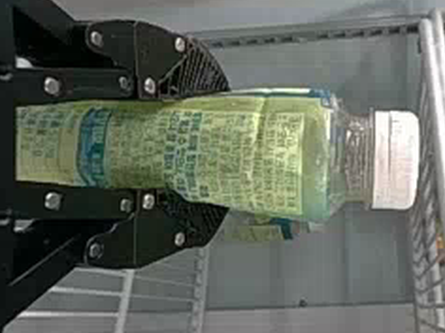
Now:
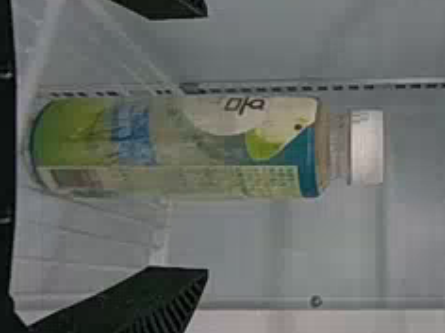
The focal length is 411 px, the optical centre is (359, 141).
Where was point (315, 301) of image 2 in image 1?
[302, 303]
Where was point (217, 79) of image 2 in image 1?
hidden
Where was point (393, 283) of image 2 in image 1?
[351, 292]
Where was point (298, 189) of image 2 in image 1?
[281, 238]
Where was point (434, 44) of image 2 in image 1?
hidden
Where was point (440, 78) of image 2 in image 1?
hidden
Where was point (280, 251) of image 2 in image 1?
[278, 274]
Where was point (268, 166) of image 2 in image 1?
[265, 228]
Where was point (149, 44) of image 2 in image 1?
hidden
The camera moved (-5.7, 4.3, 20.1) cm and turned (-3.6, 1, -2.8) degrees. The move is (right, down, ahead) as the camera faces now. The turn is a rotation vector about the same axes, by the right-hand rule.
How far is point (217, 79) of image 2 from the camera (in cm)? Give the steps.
Same point in image 1: hidden, so can't triangulate
Estimated depth ~ 36.2 cm
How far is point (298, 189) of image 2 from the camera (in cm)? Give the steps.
Same point in image 1: (281, 238)
Lens distortion: small
Without the rotation = (281, 238) rotated by (3.6, -1, 2.8) degrees = (271, 207)
Parallax in x = 271 - 298 = -27 px
Pixels from centre = 271 - 359 = -88 px
Depth = (focal length * move right - pixels from centre * move ahead) / parallax = (411 * (-5.7) - (-88) * 20.1) / (-27) = (-2342.7 - (-1768.8)) / (-27) = -573.9 / (-27) = 21.3 cm
